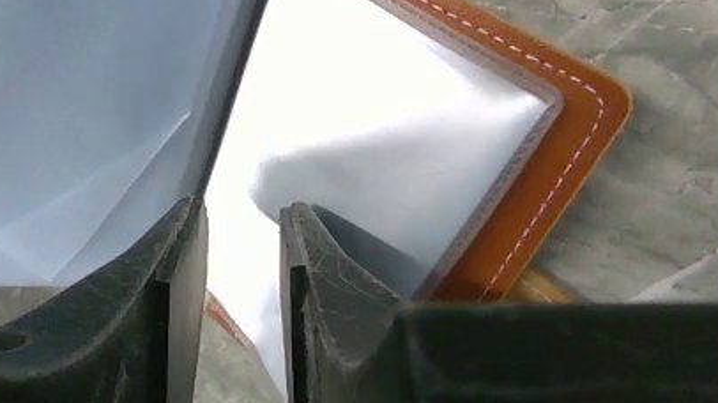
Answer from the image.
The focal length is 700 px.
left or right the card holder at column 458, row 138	right
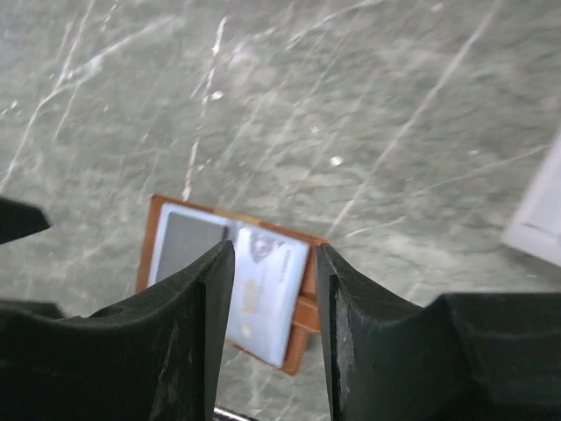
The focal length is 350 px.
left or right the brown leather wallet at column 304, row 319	right
